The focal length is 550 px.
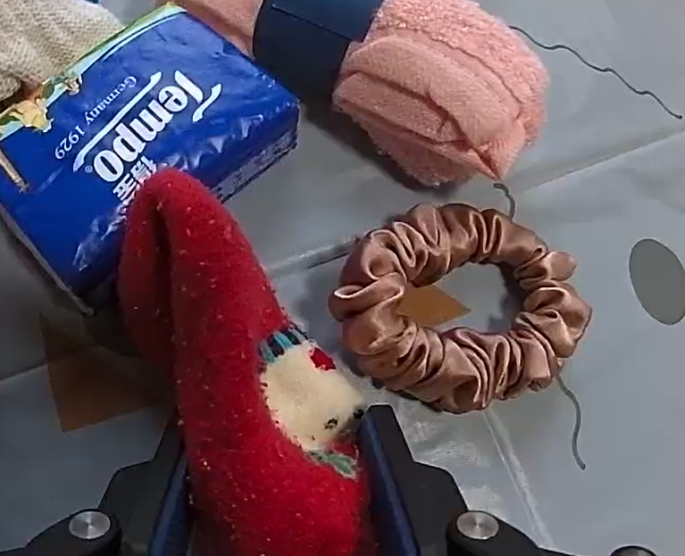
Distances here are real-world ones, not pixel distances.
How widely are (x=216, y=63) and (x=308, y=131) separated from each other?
38 millimetres

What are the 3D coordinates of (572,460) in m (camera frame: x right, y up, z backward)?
(0.068, -0.052, -0.143)

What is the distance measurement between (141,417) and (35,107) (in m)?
0.082

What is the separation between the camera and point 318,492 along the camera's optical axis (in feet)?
0.291

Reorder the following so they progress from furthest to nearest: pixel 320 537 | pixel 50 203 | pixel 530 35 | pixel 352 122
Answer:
pixel 530 35
pixel 352 122
pixel 50 203
pixel 320 537

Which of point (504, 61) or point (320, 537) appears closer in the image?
point (320, 537)

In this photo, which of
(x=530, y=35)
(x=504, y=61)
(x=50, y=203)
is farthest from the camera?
(x=530, y=35)

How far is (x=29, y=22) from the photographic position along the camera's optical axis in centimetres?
11.6

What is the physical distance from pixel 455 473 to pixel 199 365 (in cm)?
8.0

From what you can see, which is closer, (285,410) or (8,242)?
(285,410)

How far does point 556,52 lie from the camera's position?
7.81 inches

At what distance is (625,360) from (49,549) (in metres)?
0.163

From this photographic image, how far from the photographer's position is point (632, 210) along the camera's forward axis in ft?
0.589

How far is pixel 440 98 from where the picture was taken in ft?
0.444

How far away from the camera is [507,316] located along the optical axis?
15.4 cm

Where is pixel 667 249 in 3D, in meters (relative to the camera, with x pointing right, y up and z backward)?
(0.121, 0.010, -0.178)

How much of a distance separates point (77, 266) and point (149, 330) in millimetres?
24

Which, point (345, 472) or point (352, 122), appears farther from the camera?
point (352, 122)

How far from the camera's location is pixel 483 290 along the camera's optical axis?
0.155 m

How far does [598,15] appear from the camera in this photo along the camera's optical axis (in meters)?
0.216

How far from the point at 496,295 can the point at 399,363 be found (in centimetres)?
4.5

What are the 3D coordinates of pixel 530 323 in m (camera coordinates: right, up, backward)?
(0.050, -0.012, -0.139)

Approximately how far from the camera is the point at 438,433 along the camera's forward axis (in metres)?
0.138
